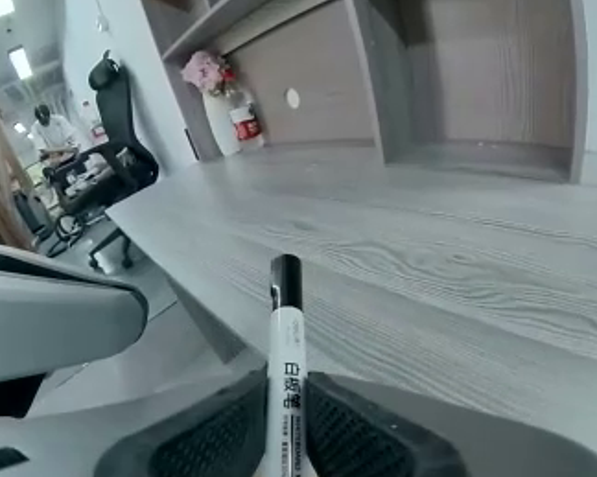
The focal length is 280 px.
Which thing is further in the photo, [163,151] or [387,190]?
[163,151]

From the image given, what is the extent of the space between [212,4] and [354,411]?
661mm

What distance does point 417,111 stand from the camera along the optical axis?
437 mm

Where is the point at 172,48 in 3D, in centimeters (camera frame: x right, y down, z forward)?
(-32.2, -49.3, 59.5)

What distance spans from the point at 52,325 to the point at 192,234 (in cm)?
30.4

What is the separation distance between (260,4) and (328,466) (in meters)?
0.699

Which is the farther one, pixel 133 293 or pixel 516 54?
pixel 516 54

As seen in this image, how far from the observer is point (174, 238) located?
1.220 feet

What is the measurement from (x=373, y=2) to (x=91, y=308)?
18.16 inches

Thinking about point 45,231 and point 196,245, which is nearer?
point 196,245

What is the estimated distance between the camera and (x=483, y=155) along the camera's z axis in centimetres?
33.9

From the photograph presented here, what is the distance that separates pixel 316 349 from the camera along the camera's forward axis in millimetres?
165

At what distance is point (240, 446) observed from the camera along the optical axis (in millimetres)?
82

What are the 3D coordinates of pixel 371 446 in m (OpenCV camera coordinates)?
(0.021, 0.060, 0.068)

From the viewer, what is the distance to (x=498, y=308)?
14.9 cm

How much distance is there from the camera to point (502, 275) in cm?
16.9

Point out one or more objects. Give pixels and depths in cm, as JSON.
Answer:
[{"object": "white marker", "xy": [284, 428], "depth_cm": 9.8}]

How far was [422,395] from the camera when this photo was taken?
12.4 centimetres
